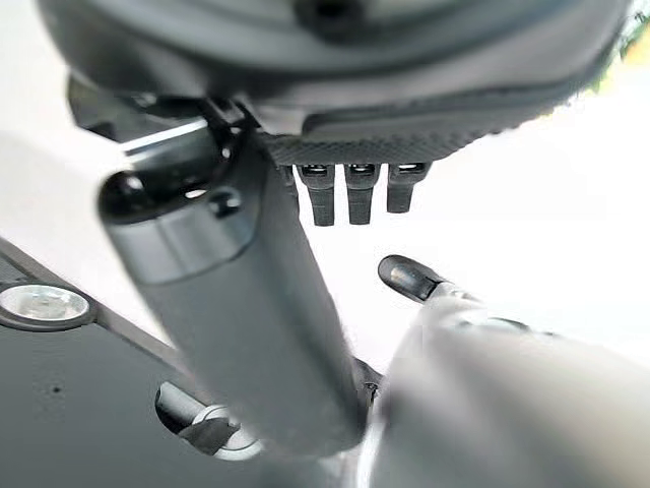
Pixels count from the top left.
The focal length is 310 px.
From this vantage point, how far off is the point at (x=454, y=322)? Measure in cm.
12.3 cm from the camera.
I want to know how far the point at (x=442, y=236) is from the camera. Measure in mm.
About 537 mm.
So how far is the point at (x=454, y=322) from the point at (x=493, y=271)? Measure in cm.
Roughly 46.4 cm in a straight line.
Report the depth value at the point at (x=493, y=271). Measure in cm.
It's 52.2 cm away.
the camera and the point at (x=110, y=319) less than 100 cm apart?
yes
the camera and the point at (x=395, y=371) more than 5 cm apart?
yes
